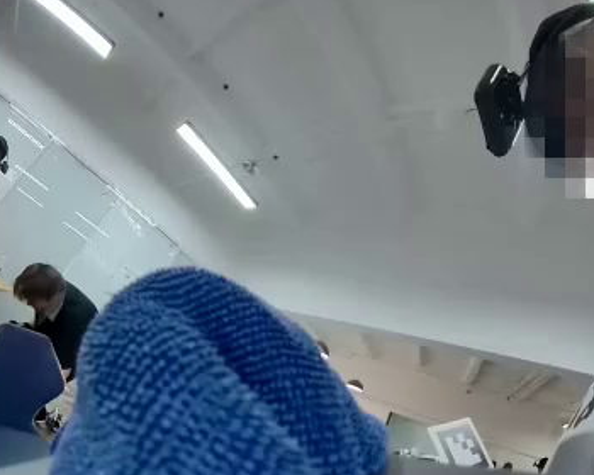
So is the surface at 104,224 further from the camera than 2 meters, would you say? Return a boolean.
True
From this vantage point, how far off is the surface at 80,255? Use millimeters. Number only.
2325
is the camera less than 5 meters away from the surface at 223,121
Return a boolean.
True
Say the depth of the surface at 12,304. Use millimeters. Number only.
1571
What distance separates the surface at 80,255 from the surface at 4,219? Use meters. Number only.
0.979
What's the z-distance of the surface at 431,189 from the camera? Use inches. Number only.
122.2
